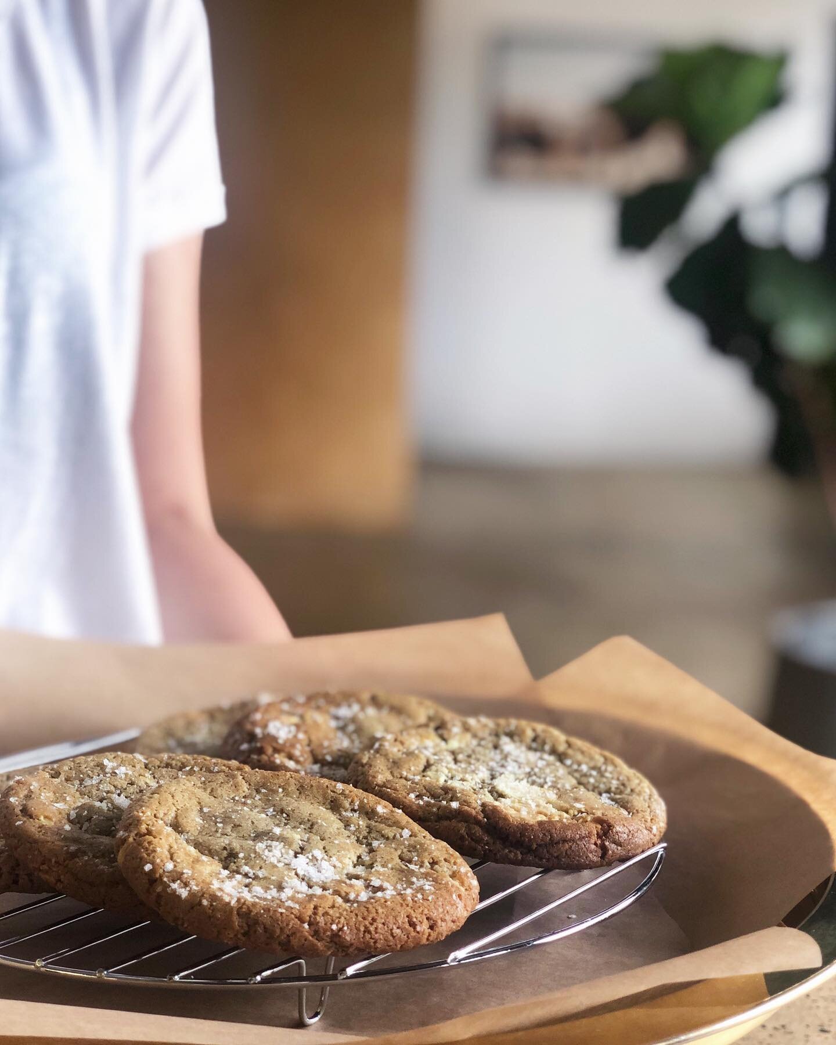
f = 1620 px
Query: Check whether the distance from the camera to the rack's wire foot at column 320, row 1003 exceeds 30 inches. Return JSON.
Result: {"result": false}
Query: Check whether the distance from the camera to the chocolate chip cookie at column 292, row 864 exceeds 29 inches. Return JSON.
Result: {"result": false}
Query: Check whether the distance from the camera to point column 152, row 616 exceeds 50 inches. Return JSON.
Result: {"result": false}
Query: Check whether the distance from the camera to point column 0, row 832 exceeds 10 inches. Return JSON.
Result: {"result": true}
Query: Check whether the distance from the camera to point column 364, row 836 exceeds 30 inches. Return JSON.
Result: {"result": false}
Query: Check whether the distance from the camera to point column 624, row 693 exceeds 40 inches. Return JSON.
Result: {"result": false}
